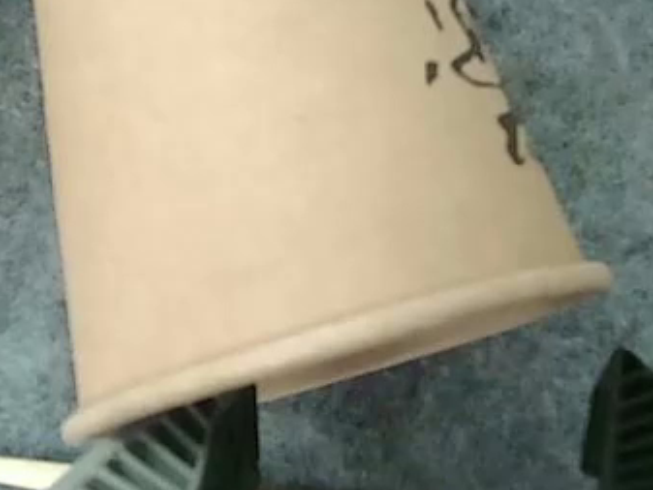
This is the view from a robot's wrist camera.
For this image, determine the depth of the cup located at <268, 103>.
~10.1 cm
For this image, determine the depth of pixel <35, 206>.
~16.6 cm
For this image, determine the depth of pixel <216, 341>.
~9.4 cm
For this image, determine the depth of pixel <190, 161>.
~10.1 cm
